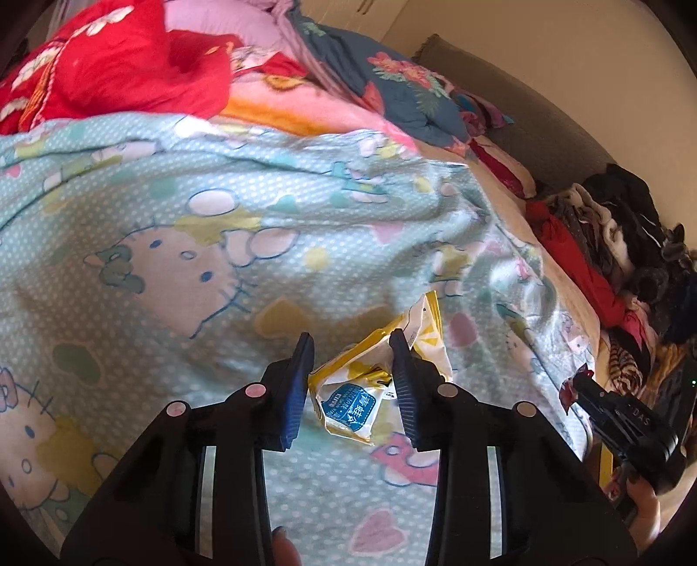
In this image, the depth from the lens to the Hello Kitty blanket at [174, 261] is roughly 13.3 cm.
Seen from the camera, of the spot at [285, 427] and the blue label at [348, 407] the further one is the blue label at [348, 407].
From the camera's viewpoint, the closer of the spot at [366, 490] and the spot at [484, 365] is the spot at [366, 490].
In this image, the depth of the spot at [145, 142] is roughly 15.8 cm.
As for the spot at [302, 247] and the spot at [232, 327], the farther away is the spot at [302, 247].
